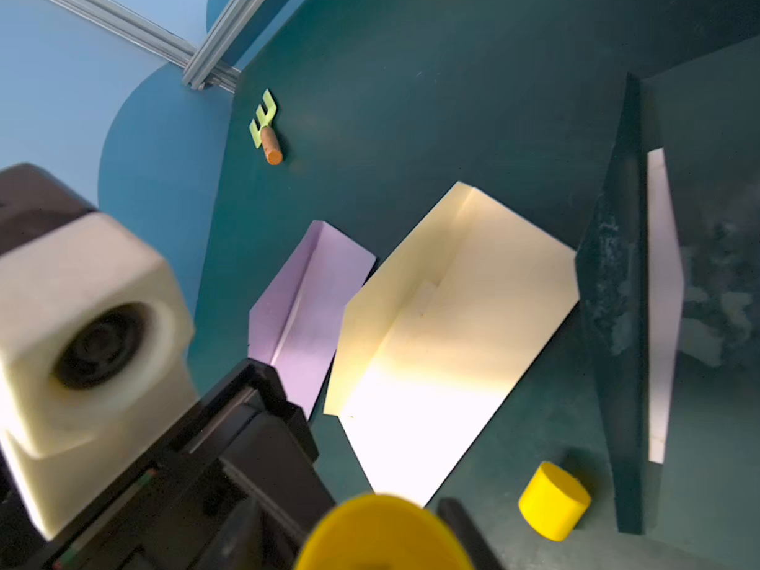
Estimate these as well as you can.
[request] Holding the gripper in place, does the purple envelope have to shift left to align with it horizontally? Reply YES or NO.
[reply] NO.
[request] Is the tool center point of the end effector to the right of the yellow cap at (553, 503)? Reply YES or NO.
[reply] NO.
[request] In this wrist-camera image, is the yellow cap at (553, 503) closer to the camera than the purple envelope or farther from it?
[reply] closer
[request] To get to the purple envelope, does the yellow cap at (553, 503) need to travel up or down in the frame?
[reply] up
